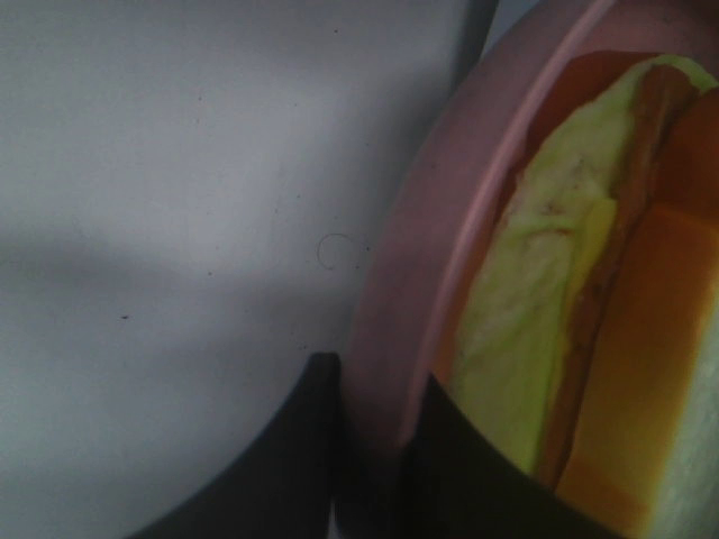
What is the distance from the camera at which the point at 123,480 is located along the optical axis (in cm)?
17.6

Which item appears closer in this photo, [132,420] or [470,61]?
[132,420]

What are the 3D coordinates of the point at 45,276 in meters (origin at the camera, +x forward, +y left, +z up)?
(0.156, 0.086, -0.008)

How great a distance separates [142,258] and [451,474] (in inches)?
4.92

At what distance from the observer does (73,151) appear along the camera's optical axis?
0.507ft

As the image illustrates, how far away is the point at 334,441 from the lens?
9.5 centimetres

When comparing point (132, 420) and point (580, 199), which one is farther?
point (132, 420)

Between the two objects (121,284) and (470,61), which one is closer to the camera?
(121,284)

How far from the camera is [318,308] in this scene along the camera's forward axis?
20.3cm

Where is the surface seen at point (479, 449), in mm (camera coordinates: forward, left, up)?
(80, -17, -29)

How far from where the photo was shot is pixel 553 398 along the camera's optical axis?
0.124 metres

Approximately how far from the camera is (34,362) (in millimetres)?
158

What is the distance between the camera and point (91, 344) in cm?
16.5

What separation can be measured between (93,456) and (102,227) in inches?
2.73

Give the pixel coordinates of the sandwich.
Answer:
[562, 316]

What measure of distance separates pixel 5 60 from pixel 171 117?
0.139ft

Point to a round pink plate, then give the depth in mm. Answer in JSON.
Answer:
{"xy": [421, 248], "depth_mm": 86}

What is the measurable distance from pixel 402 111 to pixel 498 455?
151mm

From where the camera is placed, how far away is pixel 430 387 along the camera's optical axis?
100mm
